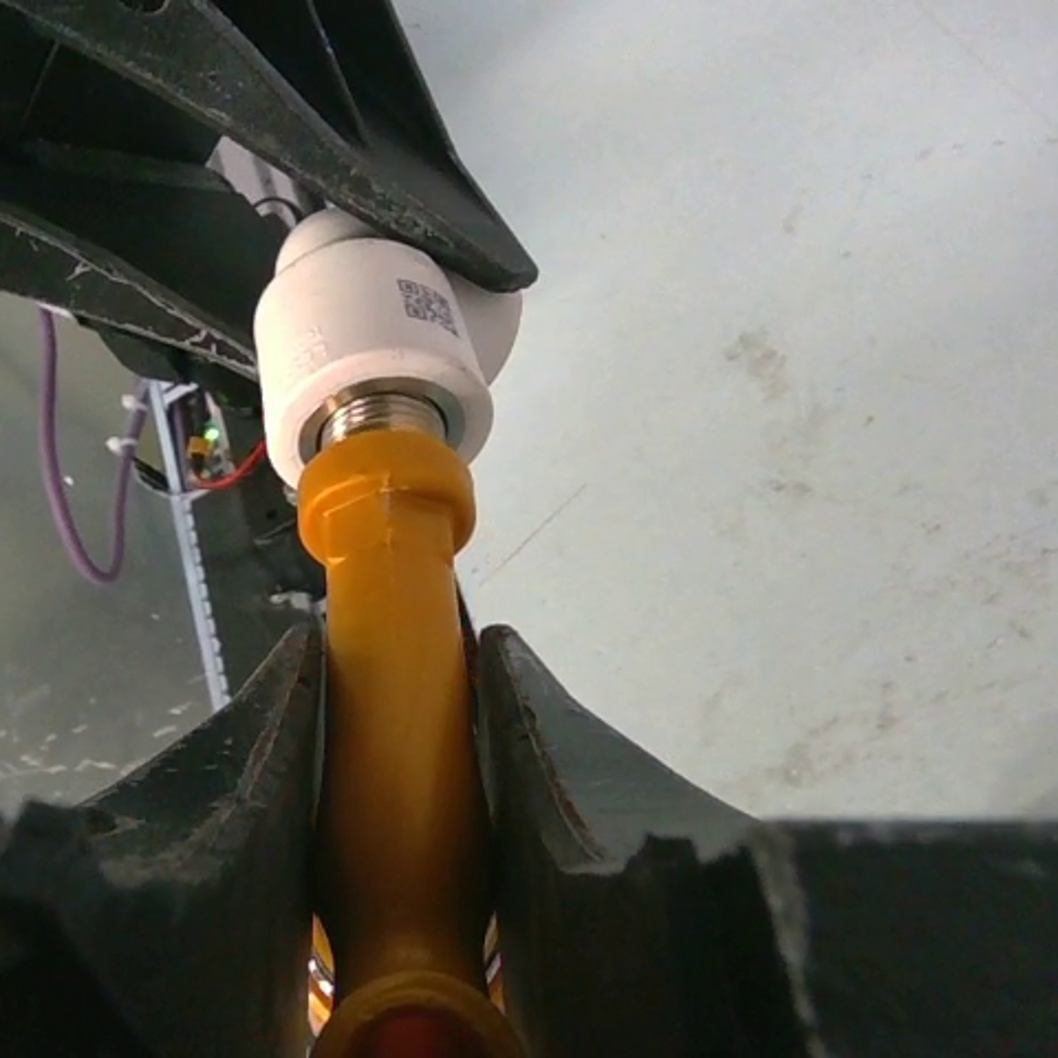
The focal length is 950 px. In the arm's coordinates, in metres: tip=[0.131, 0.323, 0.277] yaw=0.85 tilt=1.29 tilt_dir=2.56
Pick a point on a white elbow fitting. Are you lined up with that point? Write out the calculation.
White elbow fitting: pixel (371, 325)
Where the gripper would land if lowered straight down: (404, 644)
Offset right in the image ≈ 0.005 m, ignoring height (the point only appears left of the landing spot because of the viewpoint)
Offset up in the image ≈ 0.044 m
Image right, in the arm's axes = (cos(yaw), sin(yaw)) = (cos(0.85), sin(0.85)) = (0.660, 0.751)
Image up, in the arm's axes = (-sin(yaw), cos(yaw)) = (-0.751, 0.660)
Move = offset right × image right + offset up × image up = 0.005 × (0.660, 0.751) + 0.044 × (-0.751, 0.660) = (-0.030, 0.033) m
New position = tip + move = (0.131, 0.323) + (-0.030, 0.033) = (0.101, 0.356) m
Length of the move = √((-0.030)² + 0.033²) = 0.045 m
Lined up (within 0.02 m)? 0.045 ≥ 0.02, so no
